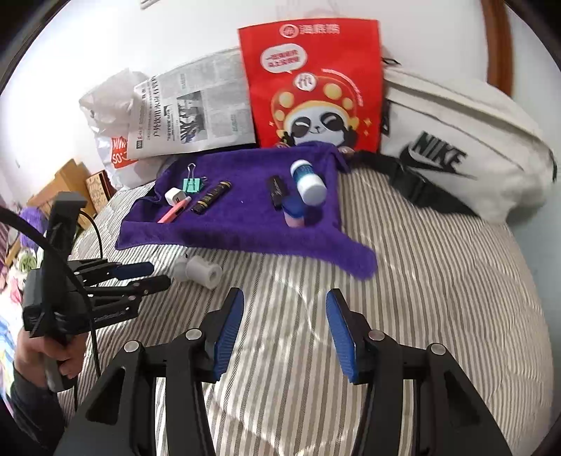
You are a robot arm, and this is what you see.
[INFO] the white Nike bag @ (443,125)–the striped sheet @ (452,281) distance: 22.1 cm
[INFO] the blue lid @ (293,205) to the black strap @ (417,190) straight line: 18.4 cm
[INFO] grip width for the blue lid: 2.6 cm
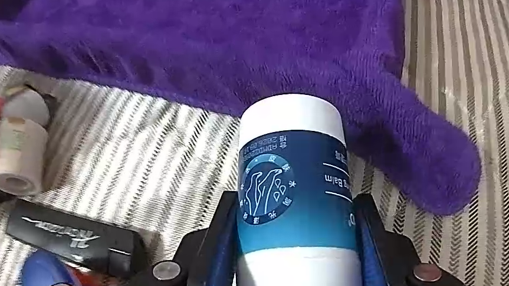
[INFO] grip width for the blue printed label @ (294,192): 3.1 cm
